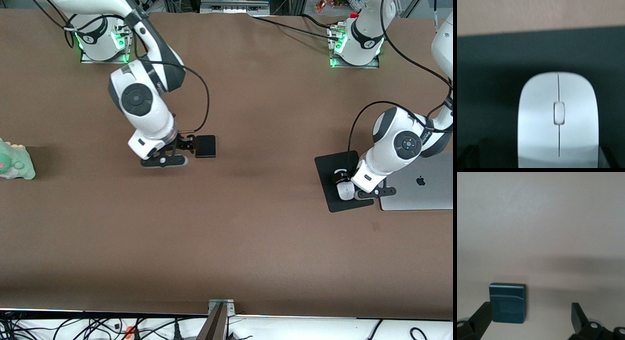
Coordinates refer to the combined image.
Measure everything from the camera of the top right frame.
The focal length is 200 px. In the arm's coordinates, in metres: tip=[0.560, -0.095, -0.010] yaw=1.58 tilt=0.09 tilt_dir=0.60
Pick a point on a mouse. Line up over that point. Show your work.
Mouse: at (558, 131)
Going straight down, the gripper lands at: (539, 150)
Gap right in the picture ≈ 0.014 m
Gap up in the picture ≈ 0.023 m
Picture right, in the arm's axes = (cos(yaw), sin(yaw)) = (cos(1.58), sin(1.58)) = (-0.009, 1.000)
Picture up, in the arm's axes = (-sin(yaw), cos(yaw)) = (-1.000, -0.009)
Move = gap right × picture right + gap up × picture up = 0.014 × (-0.009, 1.000) + 0.023 × (-1.000, -0.009) = (-0.023, 0.014) m
New position = tip + move = (0.560, -0.095) + (-0.023, 0.014) = (0.537, -0.081) m
Length of the move = √((-0.023)² + 0.014²) = 0.027 m
Lined up before the move (within 0.02 m)? 0.027 ≥ 0.02, so no
